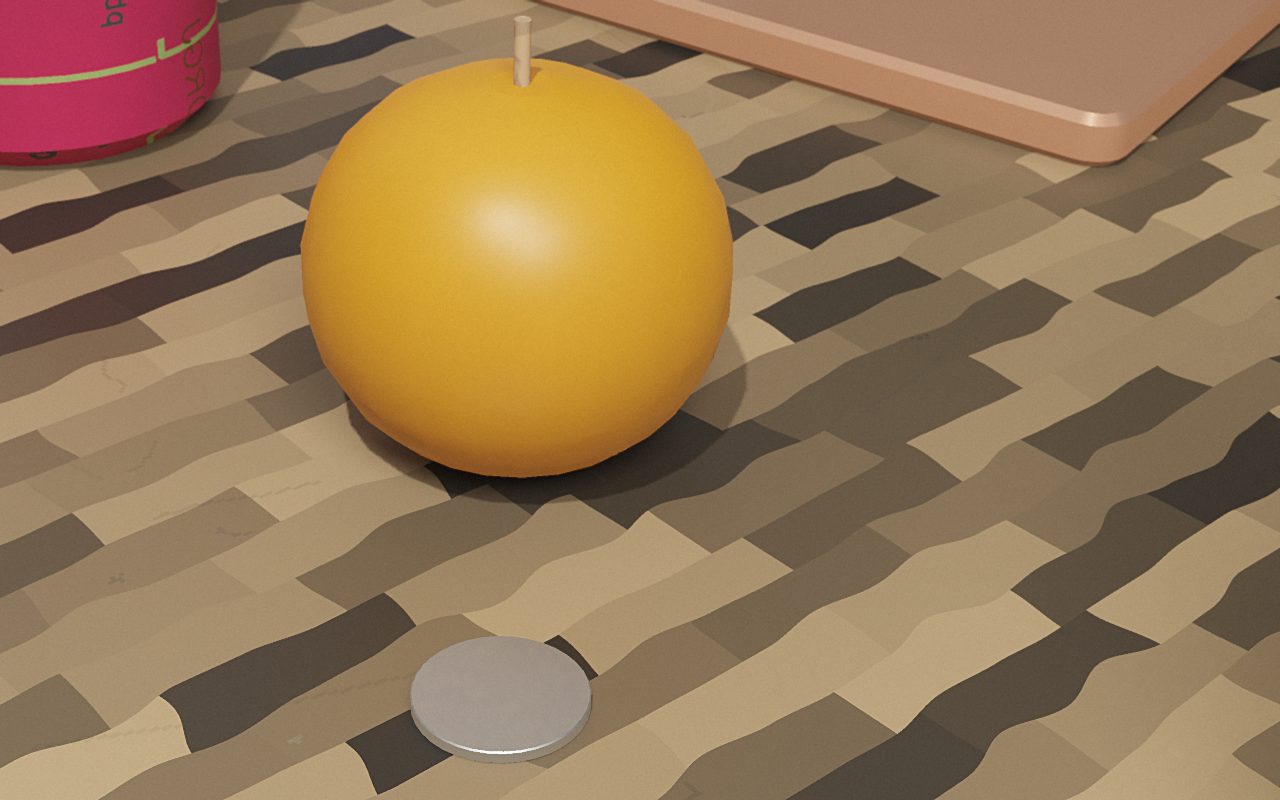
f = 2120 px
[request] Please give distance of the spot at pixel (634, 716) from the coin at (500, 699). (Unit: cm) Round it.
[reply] 2
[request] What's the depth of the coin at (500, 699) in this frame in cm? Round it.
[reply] 29
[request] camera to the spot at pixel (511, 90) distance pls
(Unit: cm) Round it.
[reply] 31
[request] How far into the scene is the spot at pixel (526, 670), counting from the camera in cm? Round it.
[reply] 29
